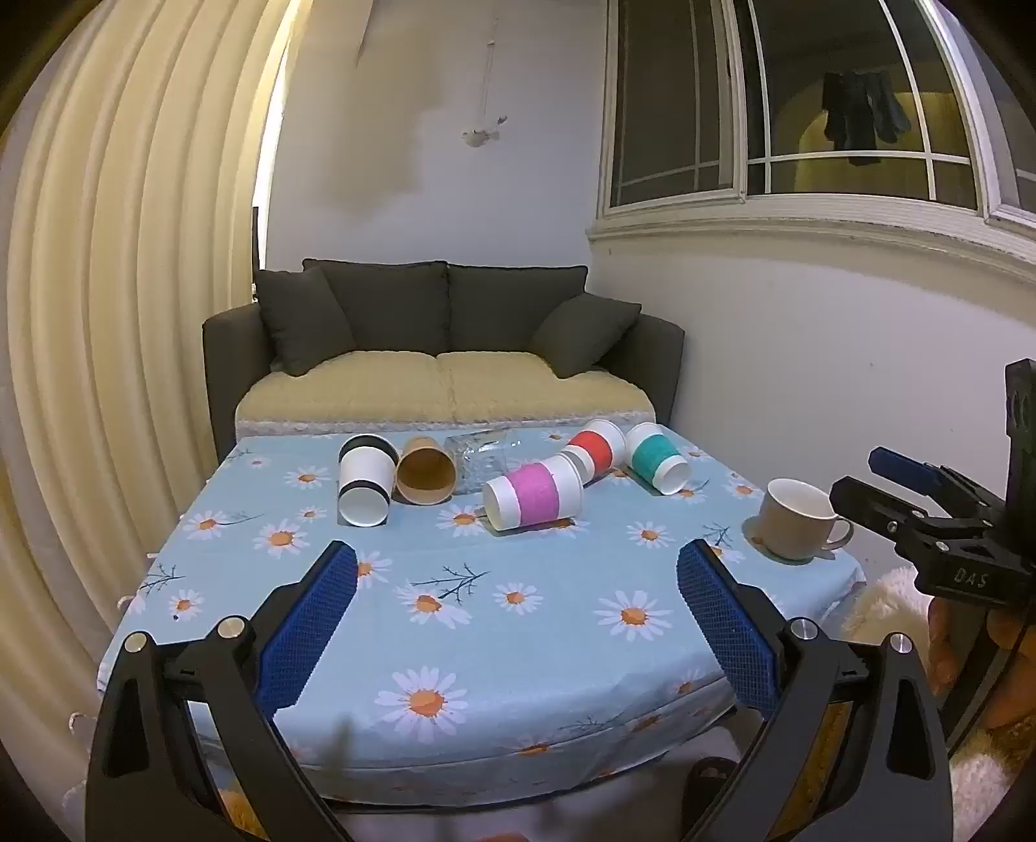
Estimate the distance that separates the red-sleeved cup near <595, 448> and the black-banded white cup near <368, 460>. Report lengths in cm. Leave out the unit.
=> 28.1
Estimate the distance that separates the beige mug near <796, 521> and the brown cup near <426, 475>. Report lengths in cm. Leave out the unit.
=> 42.4
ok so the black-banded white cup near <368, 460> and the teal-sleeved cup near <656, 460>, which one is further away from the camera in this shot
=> teal-sleeved cup
